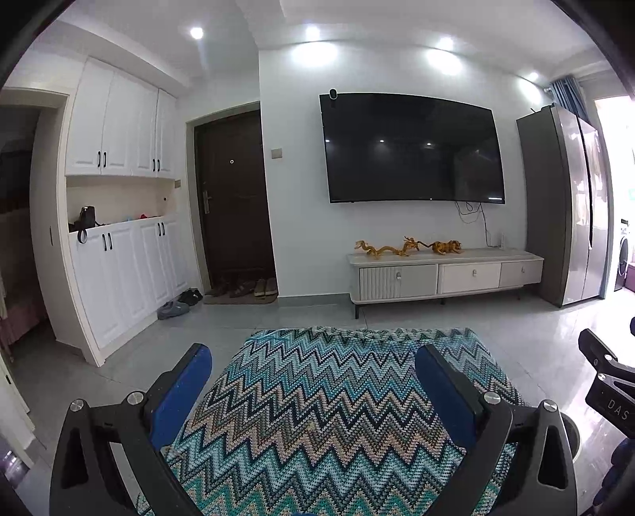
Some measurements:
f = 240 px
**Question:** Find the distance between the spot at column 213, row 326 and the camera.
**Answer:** approx. 180.5 cm

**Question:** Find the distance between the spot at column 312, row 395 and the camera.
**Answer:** approx. 40.9 cm

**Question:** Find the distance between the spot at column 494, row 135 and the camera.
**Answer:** approx. 142.1 cm

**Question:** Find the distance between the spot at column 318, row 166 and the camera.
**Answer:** approx. 172.1 cm

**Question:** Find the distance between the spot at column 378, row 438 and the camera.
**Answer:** approx. 29.9 cm

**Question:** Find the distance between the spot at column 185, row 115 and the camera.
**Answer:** approx. 200.6 cm

